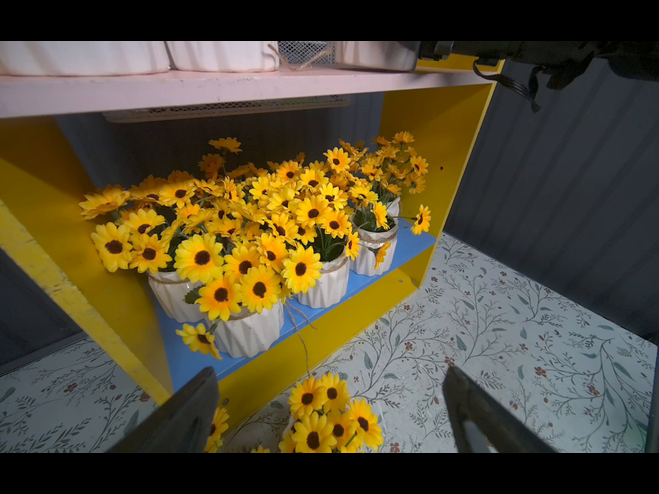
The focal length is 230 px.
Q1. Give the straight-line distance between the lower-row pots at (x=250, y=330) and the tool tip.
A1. 18.1 centimetres

